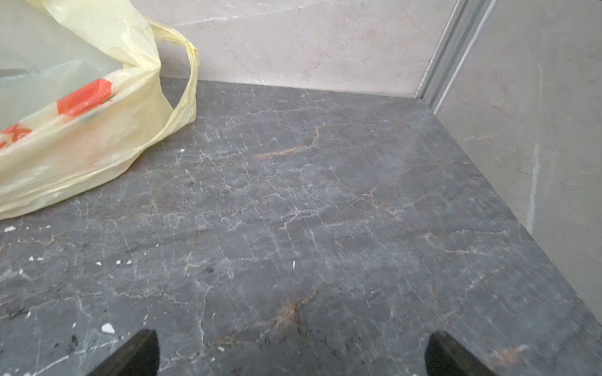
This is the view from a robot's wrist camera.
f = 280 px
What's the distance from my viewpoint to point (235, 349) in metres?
Roughly 0.184 m.
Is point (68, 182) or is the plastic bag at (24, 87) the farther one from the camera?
The plastic bag at (24, 87) is more distant.
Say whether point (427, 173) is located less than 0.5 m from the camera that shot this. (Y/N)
Y
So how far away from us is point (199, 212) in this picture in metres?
Around 0.255 m.
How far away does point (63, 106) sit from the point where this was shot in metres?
About 0.195 m from the camera.
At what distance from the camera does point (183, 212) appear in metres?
About 0.252 m.
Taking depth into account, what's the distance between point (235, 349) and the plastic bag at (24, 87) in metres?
About 0.414 m.
